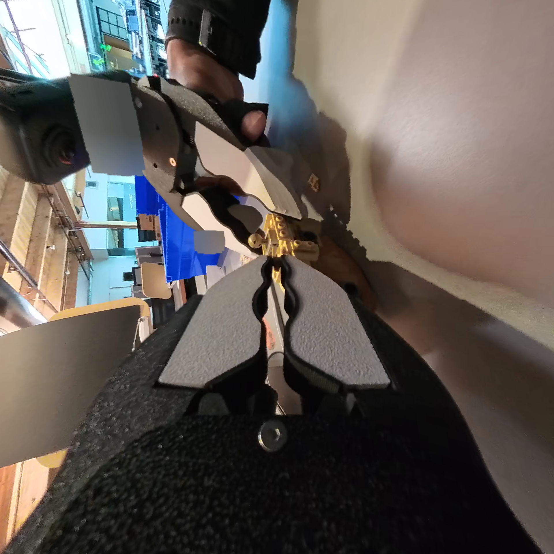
What's the depth of the spot at (53, 472) in this frame? A rough figure will do. Say it as you would aloud.
Answer:
Four hundred forty-five centimetres
What's the distance to the spot at (9, 537) from the camera position? A rough figure will do. Say it as you would aloud.
Answer:
Three hundred thirty-six centimetres
How far is the spot at (509, 280) from me, looking through this camera? A rough figure will do. Say it as you would aloud.
Answer:
Ten centimetres
what depth is the spot at (33, 136) at
A rough figure will do. Say it as you would aloud.
Answer:
Twelve centimetres
Is the spot at (251, 179) at less than 11 centimetres from the camera?
Answer:
No
Guess how far the spot at (51, 414) is from the lens. A rough figure will do. Say it as you would aloud.
Answer:
Fifty-one centimetres
So how far is the spot at (51, 414) from the spot at (33, 136)? A rough figure will do. Say it as you would aloud.
Answer:
Sixty-six centimetres
At what distance from the camera does the spot at (525, 7) appear? A rough figure will do. Say it as you would aloud.
Answer:
Nine centimetres
